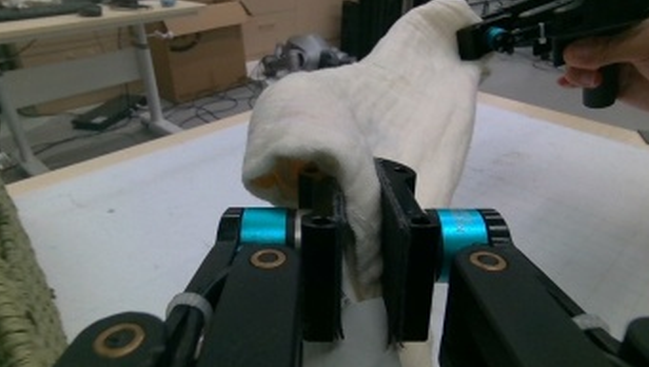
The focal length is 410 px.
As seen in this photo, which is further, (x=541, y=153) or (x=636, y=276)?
(x=541, y=153)

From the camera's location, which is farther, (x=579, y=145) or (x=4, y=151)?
(x=4, y=151)

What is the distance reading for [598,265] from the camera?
1.070ft

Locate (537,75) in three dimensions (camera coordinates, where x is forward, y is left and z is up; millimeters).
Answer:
(2974, -1525, 779)

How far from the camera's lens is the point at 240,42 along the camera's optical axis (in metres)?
2.583

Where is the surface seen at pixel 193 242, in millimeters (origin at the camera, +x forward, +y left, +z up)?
(347, 111, -50)

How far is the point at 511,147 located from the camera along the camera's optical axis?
1.646ft

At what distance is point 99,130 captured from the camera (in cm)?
216.4

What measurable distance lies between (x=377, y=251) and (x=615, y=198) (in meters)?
0.407

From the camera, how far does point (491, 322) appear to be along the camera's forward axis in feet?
0.192

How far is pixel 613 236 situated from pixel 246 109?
7.228ft

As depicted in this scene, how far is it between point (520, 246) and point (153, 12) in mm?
1520

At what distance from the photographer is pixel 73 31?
1.295 m

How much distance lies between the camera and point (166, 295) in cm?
29.6

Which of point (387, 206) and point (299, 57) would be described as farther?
point (299, 57)

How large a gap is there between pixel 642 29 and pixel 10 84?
1.983m

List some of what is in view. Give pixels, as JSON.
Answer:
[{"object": "cloth", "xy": [385, 107]}]

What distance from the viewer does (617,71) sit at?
0.331m
